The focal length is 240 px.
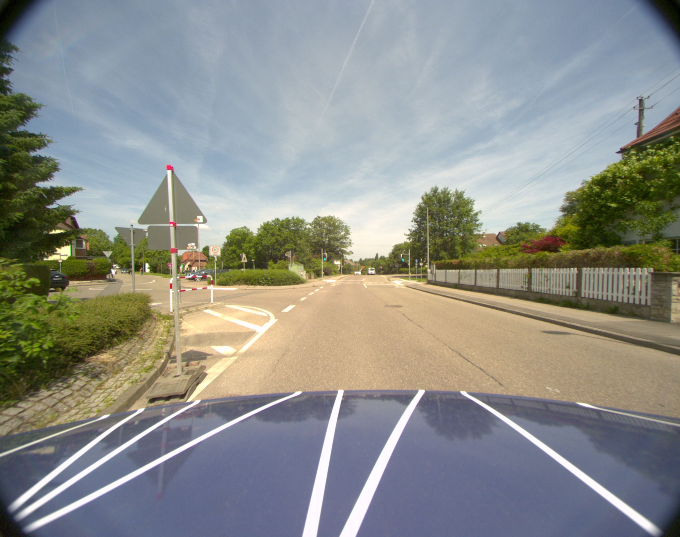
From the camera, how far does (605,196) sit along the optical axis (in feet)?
35.5

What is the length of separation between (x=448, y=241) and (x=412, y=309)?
99.5ft

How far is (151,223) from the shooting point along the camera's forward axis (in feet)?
10.2

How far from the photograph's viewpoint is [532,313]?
8.44 meters

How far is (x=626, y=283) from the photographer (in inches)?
271

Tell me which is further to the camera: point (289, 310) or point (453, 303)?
point (453, 303)

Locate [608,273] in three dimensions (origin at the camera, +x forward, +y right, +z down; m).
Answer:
(7.69, 8.59, 0.07)

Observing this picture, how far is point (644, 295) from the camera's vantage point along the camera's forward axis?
6438 millimetres

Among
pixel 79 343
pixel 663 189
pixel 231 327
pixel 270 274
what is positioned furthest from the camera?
pixel 270 274

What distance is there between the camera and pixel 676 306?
586 cm

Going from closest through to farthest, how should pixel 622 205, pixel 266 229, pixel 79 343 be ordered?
pixel 79 343, pixel 622 205, pixel 266 229

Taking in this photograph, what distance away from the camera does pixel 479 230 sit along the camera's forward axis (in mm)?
37816

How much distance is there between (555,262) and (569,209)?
13.8 meters

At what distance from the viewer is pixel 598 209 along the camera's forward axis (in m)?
10.9

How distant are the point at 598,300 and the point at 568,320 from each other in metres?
1.42

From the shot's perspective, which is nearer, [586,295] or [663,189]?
[586,295]

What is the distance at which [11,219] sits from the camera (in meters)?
6.62

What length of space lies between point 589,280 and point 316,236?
56213 millimetres

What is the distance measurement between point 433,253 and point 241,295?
1184 inches

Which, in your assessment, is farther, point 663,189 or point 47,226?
point 663,189

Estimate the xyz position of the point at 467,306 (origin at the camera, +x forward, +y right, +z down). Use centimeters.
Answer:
(1113, 586, 165)

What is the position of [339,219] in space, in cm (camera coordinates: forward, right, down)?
(6156, -47, -1338)

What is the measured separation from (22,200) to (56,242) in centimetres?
181
